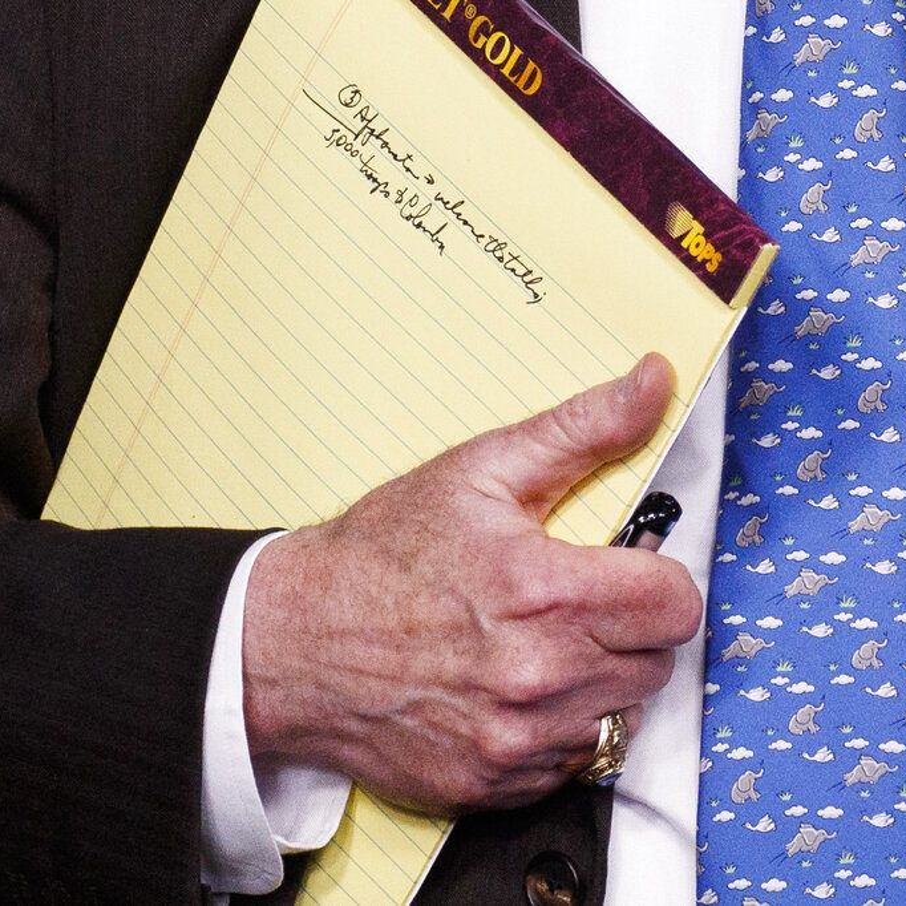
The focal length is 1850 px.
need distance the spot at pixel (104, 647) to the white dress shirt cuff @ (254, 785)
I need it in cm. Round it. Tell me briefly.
Around 6 centimeters, point to point.
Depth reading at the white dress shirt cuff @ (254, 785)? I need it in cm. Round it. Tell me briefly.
The white dress shirt cuff @ (254, 785) sits about 56 centimeters away.
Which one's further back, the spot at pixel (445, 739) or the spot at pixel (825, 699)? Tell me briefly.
I think the spot at pixel (825, 699).
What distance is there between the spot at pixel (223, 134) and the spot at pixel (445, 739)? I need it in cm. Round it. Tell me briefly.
Roughly 21 centimeters in a straight line.
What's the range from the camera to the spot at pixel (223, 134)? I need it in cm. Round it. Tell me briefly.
Maybe 62 centimeters.
